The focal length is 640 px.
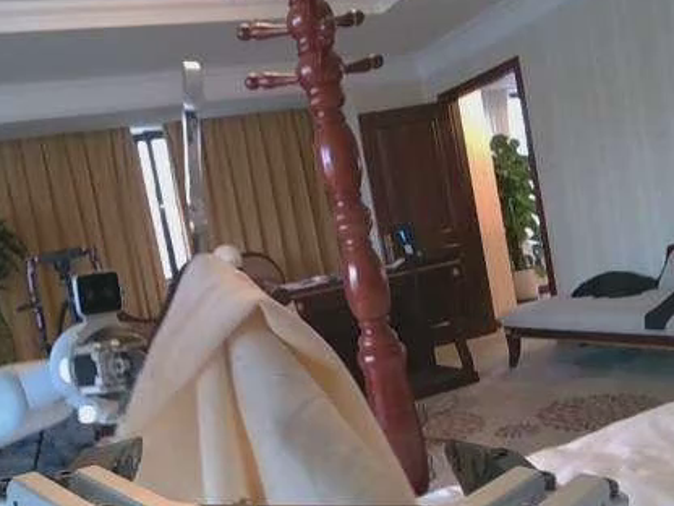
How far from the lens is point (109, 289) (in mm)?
588

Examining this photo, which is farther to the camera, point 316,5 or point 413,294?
point 413,294

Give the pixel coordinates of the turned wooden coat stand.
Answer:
(345, 203)

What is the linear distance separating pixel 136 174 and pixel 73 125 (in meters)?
0.735

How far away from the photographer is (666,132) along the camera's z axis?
394.9 cm

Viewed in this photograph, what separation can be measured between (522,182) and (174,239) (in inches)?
125.17

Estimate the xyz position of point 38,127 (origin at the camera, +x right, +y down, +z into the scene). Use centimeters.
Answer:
(-218.0, -92.4, 449.6)

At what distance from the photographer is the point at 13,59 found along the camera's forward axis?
12.175ft

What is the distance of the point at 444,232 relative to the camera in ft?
18.006

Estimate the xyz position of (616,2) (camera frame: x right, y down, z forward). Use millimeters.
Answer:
(1653, -1487, 4109)

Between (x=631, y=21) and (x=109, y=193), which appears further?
(x=109, y=193)

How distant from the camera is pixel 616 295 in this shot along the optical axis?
4068 millimetres

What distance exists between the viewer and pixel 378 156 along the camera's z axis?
5349 mm

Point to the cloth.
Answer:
(242, 406)

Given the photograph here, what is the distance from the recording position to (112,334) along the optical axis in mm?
574

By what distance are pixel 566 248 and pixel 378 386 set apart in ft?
12.727

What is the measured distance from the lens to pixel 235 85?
4877 millimetres

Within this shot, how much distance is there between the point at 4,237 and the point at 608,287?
4099 mm

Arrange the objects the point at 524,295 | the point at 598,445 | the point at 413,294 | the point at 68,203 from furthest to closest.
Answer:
1. the point at 524,295
2. the point at 68,203
3. the point at 413,294
4. the point at 598,445
